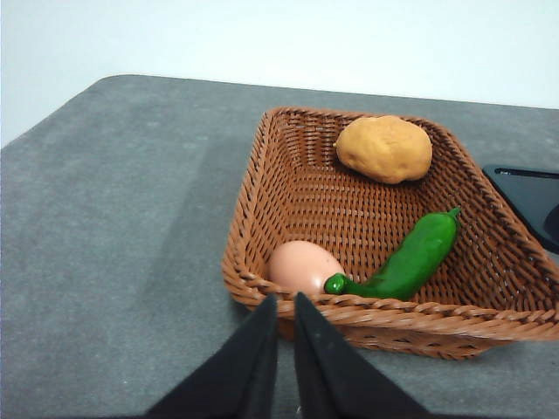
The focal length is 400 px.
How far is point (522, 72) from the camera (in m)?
0.71
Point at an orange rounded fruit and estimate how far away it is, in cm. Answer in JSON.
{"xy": [383, 148], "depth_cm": 37.4}
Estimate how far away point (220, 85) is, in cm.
68.7
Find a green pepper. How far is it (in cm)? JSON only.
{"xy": [410, 260], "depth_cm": 27.1}
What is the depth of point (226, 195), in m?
0.39
